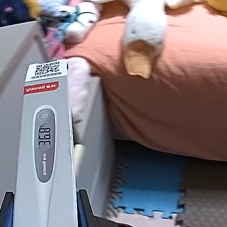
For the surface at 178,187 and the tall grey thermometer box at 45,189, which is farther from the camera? The surface at 178,187
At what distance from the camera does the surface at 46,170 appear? Approximately 11.0 cm
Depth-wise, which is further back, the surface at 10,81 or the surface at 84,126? The surface at 84,126
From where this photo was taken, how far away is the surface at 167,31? Approximately 85.4 cm
